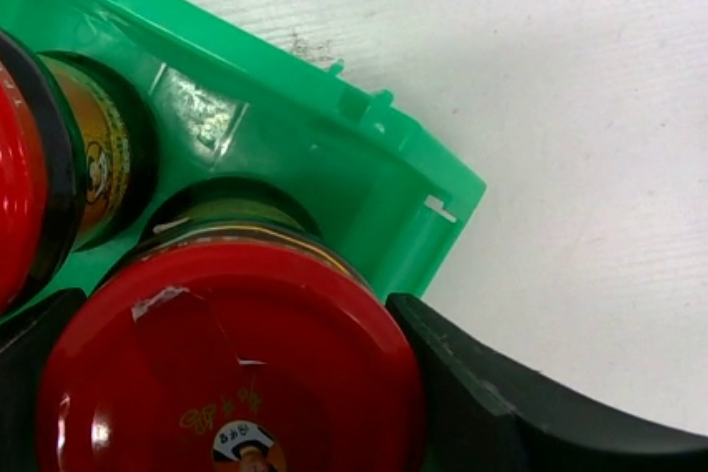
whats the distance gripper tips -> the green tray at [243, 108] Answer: About 3.9 inches from the green tray.
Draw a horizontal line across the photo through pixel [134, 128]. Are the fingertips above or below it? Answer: The fingertips appear below pixel [134, 128] in the photo.
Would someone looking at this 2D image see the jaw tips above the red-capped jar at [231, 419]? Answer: Yes.
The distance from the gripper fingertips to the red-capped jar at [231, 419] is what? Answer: I estimate 2.0 inches.
